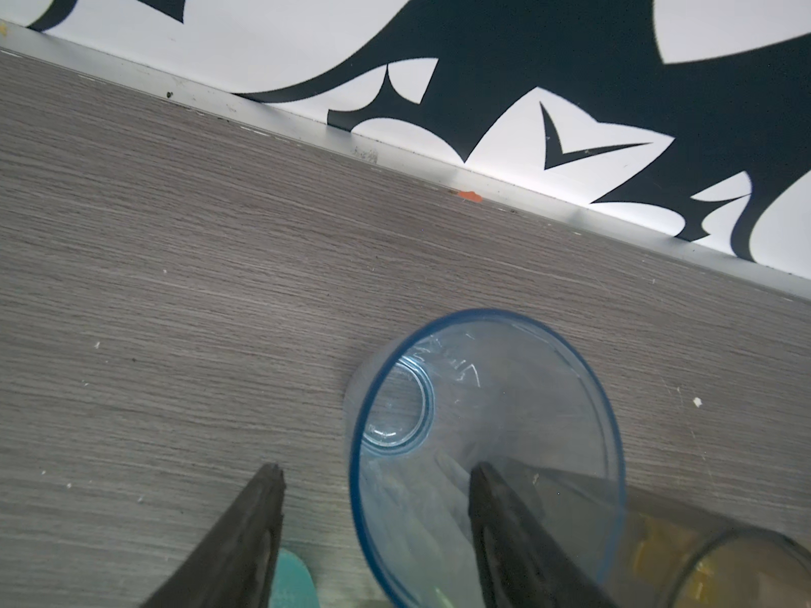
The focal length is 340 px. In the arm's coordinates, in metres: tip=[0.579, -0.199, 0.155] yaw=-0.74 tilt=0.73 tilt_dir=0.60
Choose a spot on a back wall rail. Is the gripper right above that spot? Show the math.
Back wall rail: pixel (401, 157)
Going straight down, the gripper lands at: (328, 426)
Error right in the image ≈ 0.056 m
Error up in the image ≈ 0.196 m
Image right, in the arm's axes = (cos(yaw), sin(yaw)) = (cos(-0.74), sin(-0.74)) = (0.738, -0.674)
Image up, in the arm's axes = (-sin(yaw), cos(yaw)) = (0.674, 0.738)
Move = error right · image right + error up · image up = 0.056 · (0.738, -0.674) + 0.196 · (0.674, 0.738) = (0.173, 0.107) m
Goal = tip + move = (0.579, -0.199) + (0.173, 0.107) = (0.752, -0.092) m
Length of the move = √(0.173² + 0.107²) = 0.203 m
Lined up (within 0.02 m)? 0.203 ≥ 0.02, so no
